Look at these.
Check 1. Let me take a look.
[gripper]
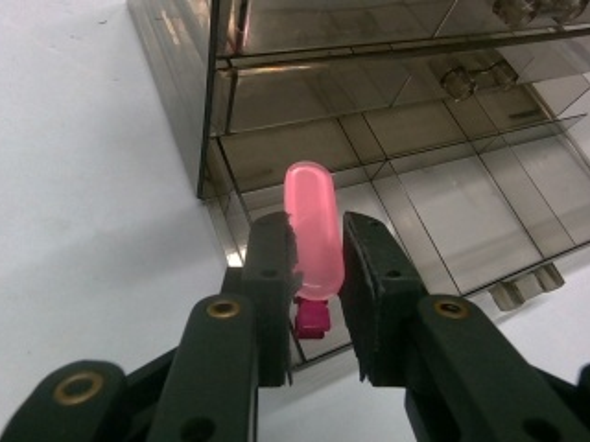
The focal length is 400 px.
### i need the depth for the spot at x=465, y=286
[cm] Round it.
18

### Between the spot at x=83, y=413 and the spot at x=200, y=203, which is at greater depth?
spot at x=200, y=203

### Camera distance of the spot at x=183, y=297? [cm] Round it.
15

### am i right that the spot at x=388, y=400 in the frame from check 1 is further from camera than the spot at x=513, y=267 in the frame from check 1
no

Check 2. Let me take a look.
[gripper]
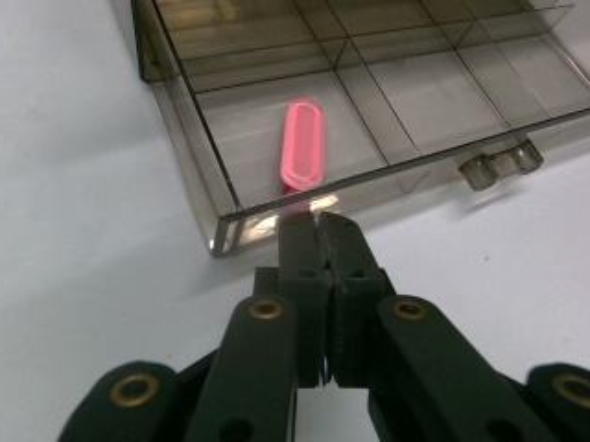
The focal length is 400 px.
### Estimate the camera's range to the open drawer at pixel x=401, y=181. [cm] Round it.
14

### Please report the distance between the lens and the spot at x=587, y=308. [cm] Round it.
16

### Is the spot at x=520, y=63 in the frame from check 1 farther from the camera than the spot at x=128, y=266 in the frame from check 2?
yes

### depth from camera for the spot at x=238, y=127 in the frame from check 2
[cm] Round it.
16

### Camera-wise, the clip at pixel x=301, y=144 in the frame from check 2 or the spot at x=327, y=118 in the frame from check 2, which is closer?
clip at pixel x=301, y=144 in the frame from check 2

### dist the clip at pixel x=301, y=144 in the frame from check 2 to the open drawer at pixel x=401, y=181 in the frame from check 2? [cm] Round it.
4

